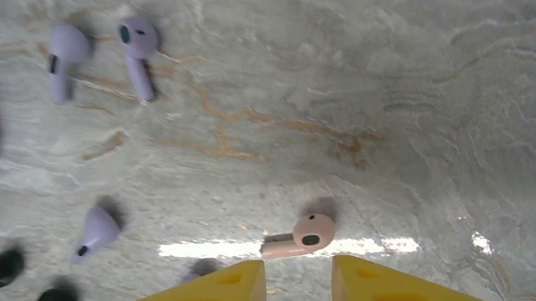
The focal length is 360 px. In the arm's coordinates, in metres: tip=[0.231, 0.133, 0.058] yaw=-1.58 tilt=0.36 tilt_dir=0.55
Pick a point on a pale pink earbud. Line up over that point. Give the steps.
Pale pink earbud: at (313, 234)
Spot straight below the gripper: (317, 224)
Error right in the image: about -0.001 m
Error up in the image: about -0.003 m
Image right, in the arm's axes = (cos(yaw), sin(yaw)) = (cos(-1.58), sin(-1.58)) = (-0.009, -1.000)
Image up, in the arm's axes = (-sin(yaw), cos(yaw)) = (1.000, -0.009)
Move = error right * image right + error up * image up = -0.001 * (-0.009, -1.000) + (-0.003) * (1.000, -0.009) = (-0.003, 0.001) m
Target = tip + move = (0.231, 0.133) + (-0.003, 0.001) = (0.228, 0.134) m
Length of the move = sqrt((-0.003)^2 + 0.001^2) = 0.003 m
Lined up to begin with (within 0.02 m)? 0.003 < 0.02, so yes
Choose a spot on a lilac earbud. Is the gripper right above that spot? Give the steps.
Lilac earbud: at (138, 35)
Spot straight below the gripper: (317, 224)
Error right in the image: about -0.063 m
Error up in the image: about 0.067 m
Image right, in the arm's axes = (cos(yaw), sin(yaw)) = (cos(-1.58), sin(-1.58)) = (-0.009, -1.000)
Image up, in the arm's axes = (-sin(yaw), cos(yaw)) = (1.000, -0.009)
Move = error right * image right + error up * image up = -0.063 * (-0.009, -1.000) + 0.067 * (1.000, -0.009) = (0.068, 0.062) m
Target = tip + move = (0.231, 0.133) + (0.068, 0.062) = (0.299, 0.195) m
Length of the move = sqrt(0.068^2 + 0.062^2) = 0.092 m
Lined up (within 0.02 m)? 0.092 >= 0.02, so no
